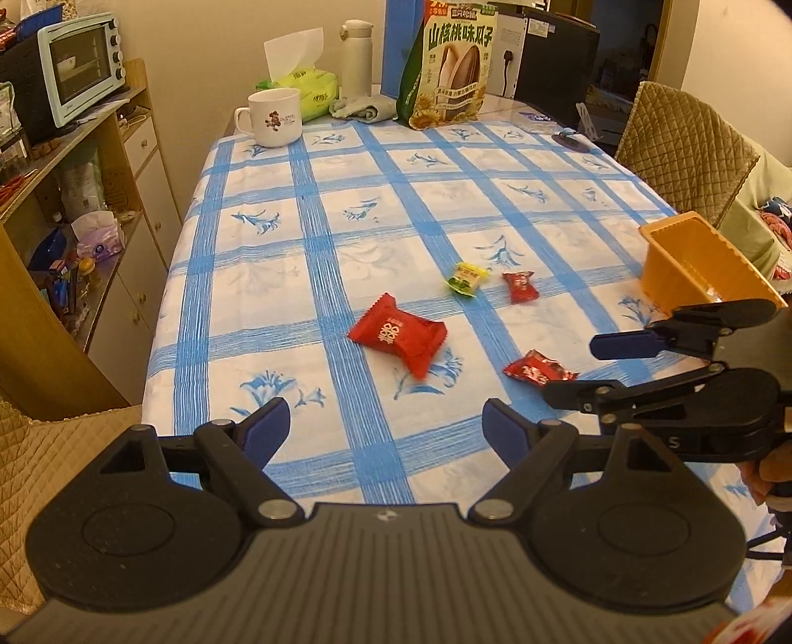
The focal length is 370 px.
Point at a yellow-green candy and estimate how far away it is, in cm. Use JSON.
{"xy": [466, 279], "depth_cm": 31.5}
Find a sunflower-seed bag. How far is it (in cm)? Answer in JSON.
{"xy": [453, 75], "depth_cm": 54.3}
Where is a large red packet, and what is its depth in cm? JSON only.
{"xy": [398, 338], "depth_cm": 25.5}
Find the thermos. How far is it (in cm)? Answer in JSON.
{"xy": [356, 57], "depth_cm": 64.8}
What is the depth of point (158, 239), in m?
1.077
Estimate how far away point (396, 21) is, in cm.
53.5
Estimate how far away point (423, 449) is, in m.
0.224
